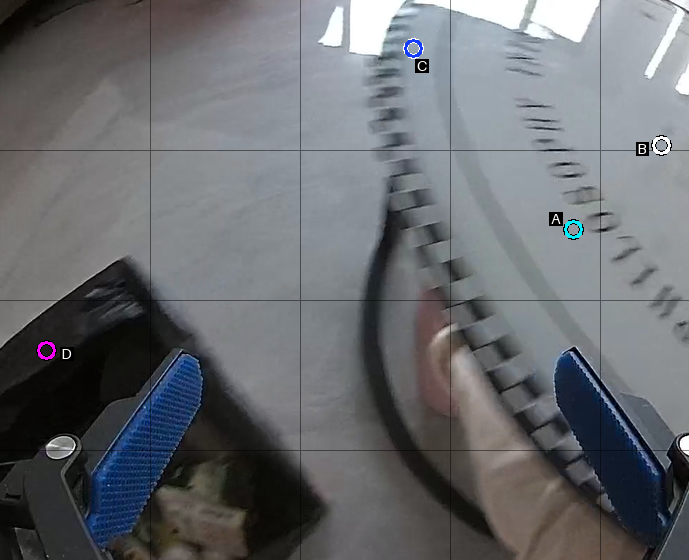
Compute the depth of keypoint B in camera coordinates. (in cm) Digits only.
25.1

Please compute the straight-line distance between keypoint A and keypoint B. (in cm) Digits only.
13.8

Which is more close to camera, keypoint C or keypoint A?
keypoint A

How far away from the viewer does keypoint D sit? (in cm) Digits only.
36.4

